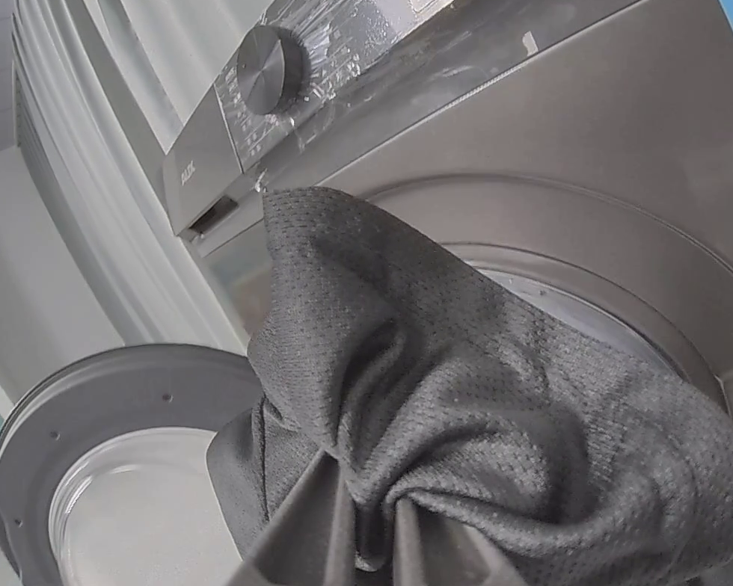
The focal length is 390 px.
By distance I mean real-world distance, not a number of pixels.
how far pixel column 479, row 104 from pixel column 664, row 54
about 8.7 cm
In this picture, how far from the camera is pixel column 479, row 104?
about 17.0 cm
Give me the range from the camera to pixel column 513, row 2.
about 13.2 cm
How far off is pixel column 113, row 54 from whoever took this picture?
about 110.5 cm
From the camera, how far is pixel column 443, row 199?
about 22.3 cm
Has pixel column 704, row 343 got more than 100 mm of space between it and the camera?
yes
